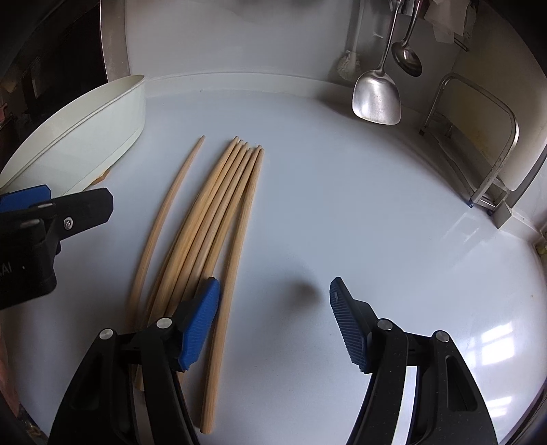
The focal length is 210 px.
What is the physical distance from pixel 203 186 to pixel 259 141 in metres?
0.10

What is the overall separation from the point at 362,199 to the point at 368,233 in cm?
4.0

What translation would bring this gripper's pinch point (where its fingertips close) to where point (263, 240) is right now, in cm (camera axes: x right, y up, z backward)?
(-0.9, 3.2, -1.8)

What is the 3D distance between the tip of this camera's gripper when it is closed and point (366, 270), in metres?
0.07

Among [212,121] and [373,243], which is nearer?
[373,243]

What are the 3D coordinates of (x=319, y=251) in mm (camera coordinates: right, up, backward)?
(32, -13, -146)

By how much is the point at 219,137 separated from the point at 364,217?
0.18m

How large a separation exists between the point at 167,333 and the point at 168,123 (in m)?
0.29

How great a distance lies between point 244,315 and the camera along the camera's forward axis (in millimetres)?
116

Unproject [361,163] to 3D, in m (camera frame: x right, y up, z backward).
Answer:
(0.100, 0.080, -0.218)

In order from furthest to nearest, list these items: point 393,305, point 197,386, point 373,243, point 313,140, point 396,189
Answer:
point 313,140, point 396,189, point 373,243, point 393,305, point 197,386

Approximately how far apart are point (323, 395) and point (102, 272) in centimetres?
17.1

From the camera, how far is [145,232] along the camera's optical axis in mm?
141

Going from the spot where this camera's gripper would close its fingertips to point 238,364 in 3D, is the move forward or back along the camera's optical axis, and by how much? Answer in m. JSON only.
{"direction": "back", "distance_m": 0.031}

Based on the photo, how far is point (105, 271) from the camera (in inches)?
4.64

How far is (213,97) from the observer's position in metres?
0.31

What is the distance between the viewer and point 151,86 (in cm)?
32.2

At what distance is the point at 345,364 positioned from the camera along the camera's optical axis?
0.10 meters

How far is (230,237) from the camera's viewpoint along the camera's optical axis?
145 millimetres

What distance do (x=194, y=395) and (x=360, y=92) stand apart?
39.9 centimetres

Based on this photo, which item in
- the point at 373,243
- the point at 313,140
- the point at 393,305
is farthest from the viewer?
the point at 313,140

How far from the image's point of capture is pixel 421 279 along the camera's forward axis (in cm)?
13.8

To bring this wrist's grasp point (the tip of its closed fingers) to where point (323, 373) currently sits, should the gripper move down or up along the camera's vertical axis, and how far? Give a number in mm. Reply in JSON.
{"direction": "down", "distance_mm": 44}

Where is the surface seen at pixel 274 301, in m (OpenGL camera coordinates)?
(0.000, -0.041, -0.123)

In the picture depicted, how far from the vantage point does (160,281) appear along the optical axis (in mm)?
121

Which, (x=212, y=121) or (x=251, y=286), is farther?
(x=212, y=121)
